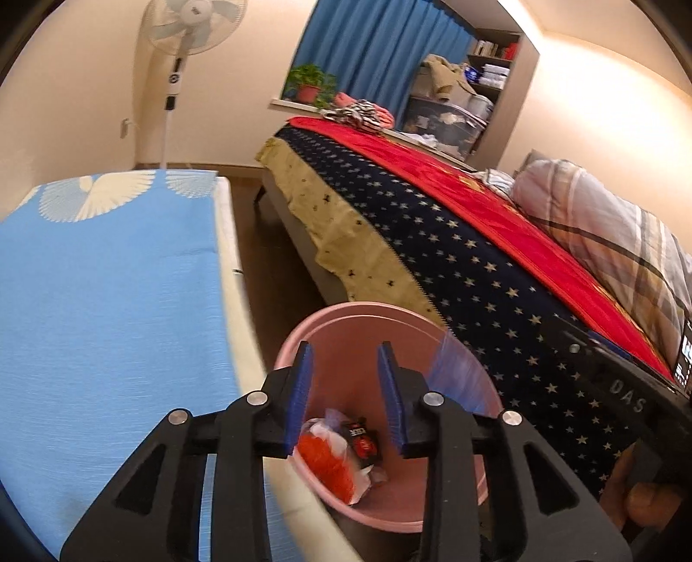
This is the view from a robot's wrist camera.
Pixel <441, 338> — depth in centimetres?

approximately 31.5 cm

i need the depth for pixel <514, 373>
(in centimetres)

approximately 24.5 cm

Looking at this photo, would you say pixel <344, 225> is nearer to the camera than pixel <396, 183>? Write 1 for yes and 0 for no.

0

